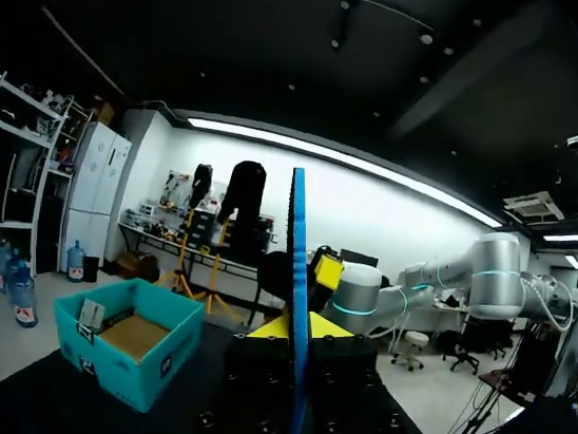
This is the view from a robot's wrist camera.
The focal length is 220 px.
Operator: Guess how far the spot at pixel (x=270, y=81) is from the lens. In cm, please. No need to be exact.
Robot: It's 292 cm away.
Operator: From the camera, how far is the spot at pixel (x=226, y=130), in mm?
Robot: About 3156 mm from the camera.
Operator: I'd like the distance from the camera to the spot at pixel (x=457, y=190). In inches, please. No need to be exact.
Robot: Looks like 120 in.
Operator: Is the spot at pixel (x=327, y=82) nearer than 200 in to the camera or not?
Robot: Yes.
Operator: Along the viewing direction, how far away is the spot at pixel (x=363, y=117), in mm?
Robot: Roughly 3102 mm.
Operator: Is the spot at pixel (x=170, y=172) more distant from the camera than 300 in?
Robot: No.
